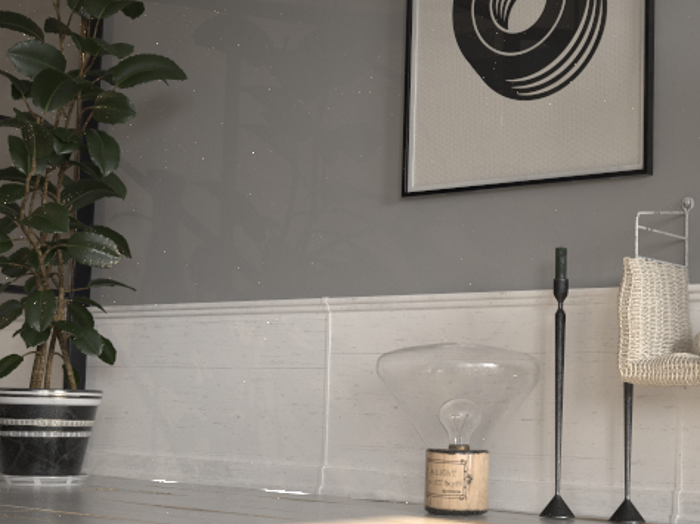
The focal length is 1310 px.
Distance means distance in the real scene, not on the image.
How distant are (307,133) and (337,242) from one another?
38 cm

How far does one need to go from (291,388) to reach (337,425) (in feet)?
0.74

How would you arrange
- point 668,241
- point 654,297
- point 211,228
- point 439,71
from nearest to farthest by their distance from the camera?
point 654,297 → point 668,241 → point 439,71 → point 211,228

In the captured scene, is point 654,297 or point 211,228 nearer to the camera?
point 654,297

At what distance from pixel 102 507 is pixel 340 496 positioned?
822 mm

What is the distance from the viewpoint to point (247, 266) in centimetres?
430

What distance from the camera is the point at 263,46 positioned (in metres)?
4.35

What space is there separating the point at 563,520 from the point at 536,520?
7 cm

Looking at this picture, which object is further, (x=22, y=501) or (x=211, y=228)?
(x=211, y=228)

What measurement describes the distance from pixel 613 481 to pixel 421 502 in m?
0.60

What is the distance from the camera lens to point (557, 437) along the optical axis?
3.31 metres

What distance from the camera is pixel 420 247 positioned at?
12.6ft

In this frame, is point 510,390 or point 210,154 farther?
point 210,154

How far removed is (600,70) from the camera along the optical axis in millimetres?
3465

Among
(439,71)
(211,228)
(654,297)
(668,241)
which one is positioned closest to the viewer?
(654,297)

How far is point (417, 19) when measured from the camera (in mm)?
3898

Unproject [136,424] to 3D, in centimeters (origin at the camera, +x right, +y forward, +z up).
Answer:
(-74, 457, -56)

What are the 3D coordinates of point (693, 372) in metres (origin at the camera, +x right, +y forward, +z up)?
(0.77, 2.90, -0.25)

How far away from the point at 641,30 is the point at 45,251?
6.45 ft

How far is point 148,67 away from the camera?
4212 mm

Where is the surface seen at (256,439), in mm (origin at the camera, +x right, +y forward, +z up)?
(-298, 4185, -567)

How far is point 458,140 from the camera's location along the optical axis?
12.3ft

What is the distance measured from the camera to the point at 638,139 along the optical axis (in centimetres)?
337
